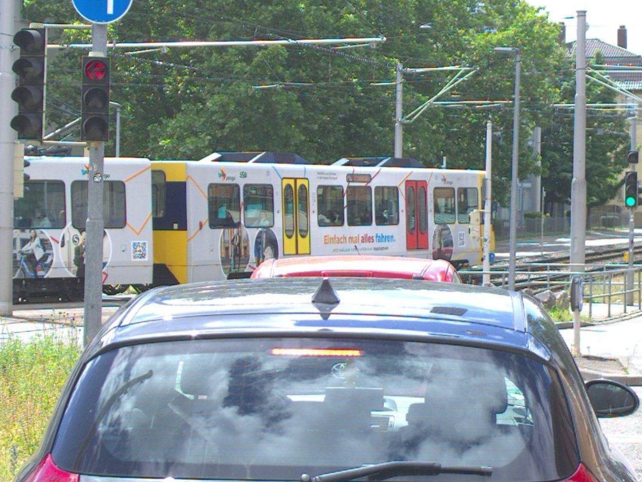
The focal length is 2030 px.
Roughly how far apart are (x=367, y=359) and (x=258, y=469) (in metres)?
0.44

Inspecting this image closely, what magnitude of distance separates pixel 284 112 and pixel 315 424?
66.9 metres

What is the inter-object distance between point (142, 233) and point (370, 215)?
10.3 m

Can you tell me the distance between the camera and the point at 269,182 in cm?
5235

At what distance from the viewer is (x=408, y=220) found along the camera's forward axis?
60.5 m

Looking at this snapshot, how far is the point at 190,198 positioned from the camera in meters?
50.4

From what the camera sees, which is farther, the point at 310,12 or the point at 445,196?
the point at 310,12

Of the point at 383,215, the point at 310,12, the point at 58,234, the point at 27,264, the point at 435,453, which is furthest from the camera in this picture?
the point at 310,12

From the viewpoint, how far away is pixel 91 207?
156ft

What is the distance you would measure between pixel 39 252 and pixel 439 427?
41494 millimetres

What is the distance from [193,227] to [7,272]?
597 cm

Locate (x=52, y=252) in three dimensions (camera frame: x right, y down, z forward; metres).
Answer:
(-6.21, 0.26, 46.89)

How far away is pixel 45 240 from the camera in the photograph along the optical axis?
46.7m

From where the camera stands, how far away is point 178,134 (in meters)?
73.1

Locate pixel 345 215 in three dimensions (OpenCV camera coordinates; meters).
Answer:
(0.68, -0.70, 55.84)

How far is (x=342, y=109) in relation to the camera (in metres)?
76.0

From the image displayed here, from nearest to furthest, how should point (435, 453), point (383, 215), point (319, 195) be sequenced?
point (435, 453) < point (319, 195) < point (383, 215)

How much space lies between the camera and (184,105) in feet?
257

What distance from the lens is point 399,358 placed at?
4.59m

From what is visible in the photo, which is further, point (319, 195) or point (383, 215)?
point (383, 215)

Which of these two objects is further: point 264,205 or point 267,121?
point 267,121

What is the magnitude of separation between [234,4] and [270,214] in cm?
2205

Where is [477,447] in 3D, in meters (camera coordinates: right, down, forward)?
(0.39, 0.50, 4.97)
